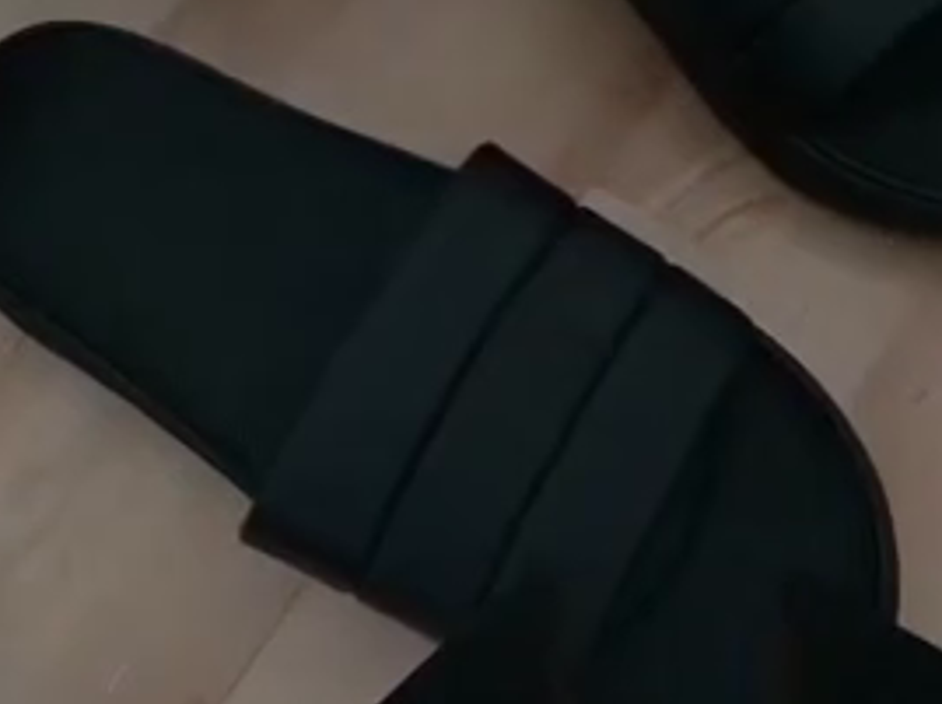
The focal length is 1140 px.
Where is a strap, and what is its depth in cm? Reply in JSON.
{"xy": [334, 478], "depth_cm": 23.7}
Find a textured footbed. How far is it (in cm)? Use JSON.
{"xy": [180, 222], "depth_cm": 29.0}
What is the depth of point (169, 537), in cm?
30.2
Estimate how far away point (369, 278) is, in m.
0.285
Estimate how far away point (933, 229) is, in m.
0.308
